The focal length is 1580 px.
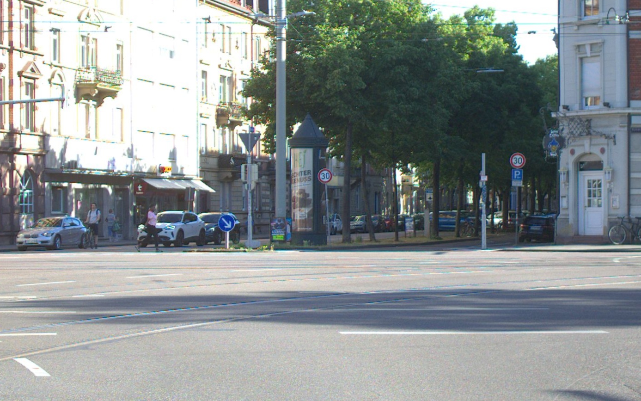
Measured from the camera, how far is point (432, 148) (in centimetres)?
7987

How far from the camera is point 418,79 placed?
227ft

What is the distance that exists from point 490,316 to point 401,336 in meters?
2.85

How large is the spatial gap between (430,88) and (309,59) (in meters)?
5.40

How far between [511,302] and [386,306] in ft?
6.75

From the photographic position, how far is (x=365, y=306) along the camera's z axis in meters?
20.6

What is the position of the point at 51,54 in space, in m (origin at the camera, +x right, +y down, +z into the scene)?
(-12.89, -6.94, 75.60)

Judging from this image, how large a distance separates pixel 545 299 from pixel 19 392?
12315 millimetres

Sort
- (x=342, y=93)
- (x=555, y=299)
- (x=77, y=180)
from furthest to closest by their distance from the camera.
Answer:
(x=77, y=180)
(x=342, y=93)
(x=555, y=299)

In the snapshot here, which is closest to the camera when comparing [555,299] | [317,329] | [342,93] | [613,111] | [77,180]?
[317,329]

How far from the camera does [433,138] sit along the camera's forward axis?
256 feet

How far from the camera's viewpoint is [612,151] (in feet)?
192

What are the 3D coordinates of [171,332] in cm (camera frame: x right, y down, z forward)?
(-157, 139, 1666)

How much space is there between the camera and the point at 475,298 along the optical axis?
22.5 metres

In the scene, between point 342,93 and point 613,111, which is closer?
point 613,111

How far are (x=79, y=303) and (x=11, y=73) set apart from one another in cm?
5247

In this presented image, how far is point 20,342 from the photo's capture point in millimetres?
15572

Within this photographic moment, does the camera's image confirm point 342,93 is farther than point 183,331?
Yes

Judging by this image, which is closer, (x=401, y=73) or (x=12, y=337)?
(x=12, y=337)

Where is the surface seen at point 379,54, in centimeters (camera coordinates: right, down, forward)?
(256, -629, 6914)

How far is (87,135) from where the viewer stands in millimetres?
79518

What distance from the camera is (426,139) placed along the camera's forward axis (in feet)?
263

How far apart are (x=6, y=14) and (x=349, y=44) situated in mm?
16452
